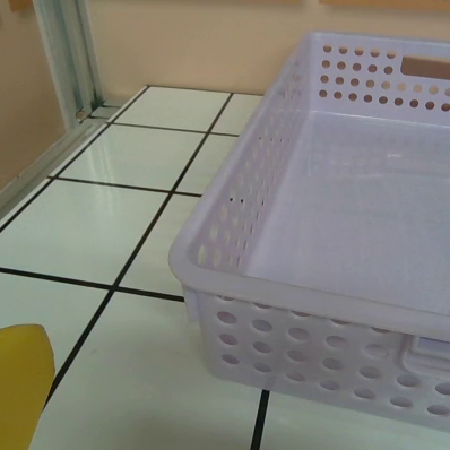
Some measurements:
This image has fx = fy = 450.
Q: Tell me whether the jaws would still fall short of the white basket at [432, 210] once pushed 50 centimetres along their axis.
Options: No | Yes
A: No
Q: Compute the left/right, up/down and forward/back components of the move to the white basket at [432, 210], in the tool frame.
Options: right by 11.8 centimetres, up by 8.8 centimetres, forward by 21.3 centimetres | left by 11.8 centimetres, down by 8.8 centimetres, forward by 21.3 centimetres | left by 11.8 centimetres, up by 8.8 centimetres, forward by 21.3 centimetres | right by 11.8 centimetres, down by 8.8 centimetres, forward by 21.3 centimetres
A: right by 11.8 centimetres, down by 8.8 centimetres, forward by 21.3 centimetres
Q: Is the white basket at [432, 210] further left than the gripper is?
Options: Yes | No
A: No
